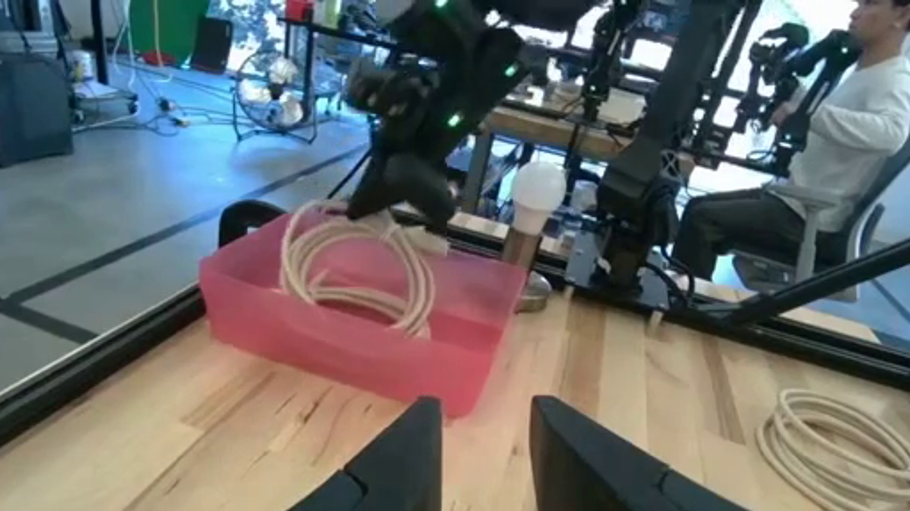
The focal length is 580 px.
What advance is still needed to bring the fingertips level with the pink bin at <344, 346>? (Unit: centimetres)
32.9
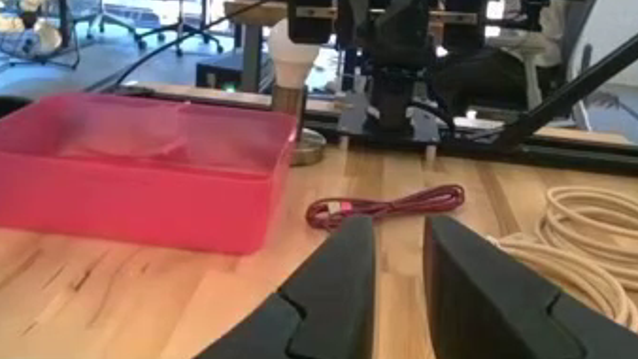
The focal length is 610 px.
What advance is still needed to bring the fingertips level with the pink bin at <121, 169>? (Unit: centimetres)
33.2
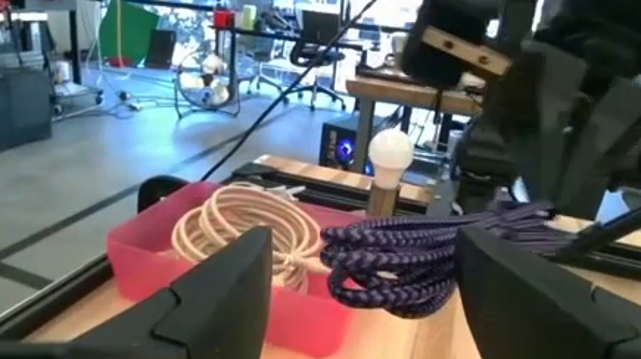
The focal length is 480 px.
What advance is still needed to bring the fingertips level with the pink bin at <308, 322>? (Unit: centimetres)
25.7
